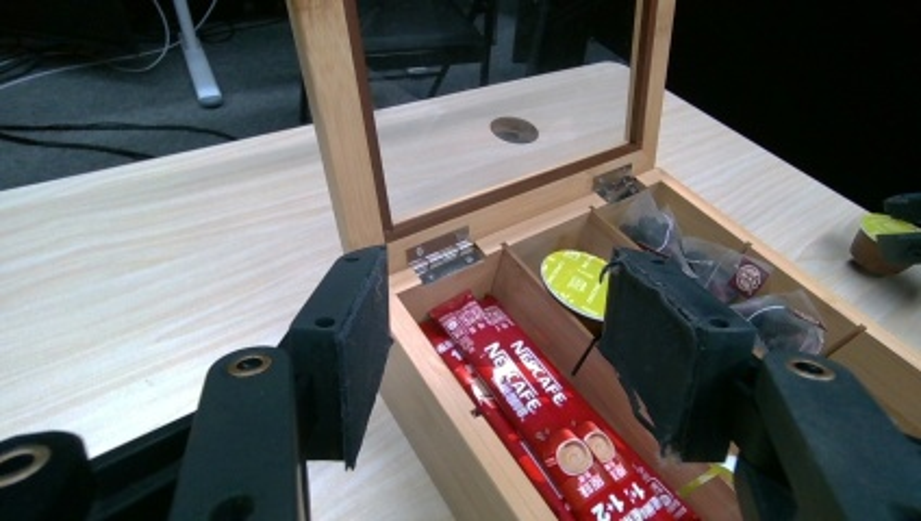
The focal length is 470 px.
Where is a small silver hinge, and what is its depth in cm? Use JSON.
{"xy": [442, 255], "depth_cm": 24.4}
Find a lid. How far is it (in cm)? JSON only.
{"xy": [472, 157], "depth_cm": 24.6}
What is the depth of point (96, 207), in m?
0.333
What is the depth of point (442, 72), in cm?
21.8
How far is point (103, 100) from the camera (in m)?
1.447
